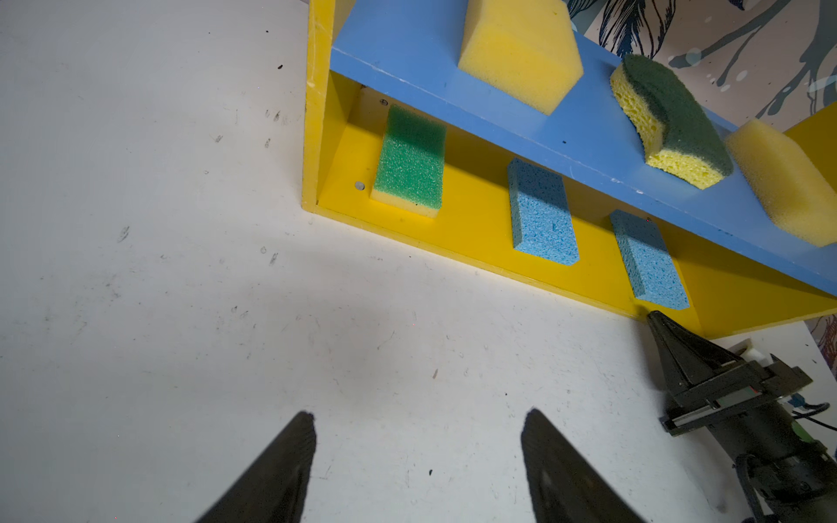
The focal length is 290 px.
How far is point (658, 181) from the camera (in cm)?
21.4
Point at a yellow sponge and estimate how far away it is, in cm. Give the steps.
Location: (518, 42)
Edge pixels: (460, 57), (580, 57)
Span in pixels = 580 - 460 = 120 px
Real span: about 7.5 cm
Distance = focal length * real span / span in pixels = 290 * 7.5 / 120 = 18.1 cm
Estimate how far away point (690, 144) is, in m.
0.205
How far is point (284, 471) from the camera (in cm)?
7.3
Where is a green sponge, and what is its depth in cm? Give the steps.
Location: (411, 164)
Edge pixels: (381, 154), (443, 167)
Span in pixels = sqrt((443 - 381)^2 + (167 - 154)^2) = 63 px
Real span: about 6.6 cm
Distance = focal length * real span / span in pixels = 290 * 6.6 / 63 = 30.4 cm
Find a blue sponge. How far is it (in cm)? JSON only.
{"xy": [542, 224], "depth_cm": 33.0}
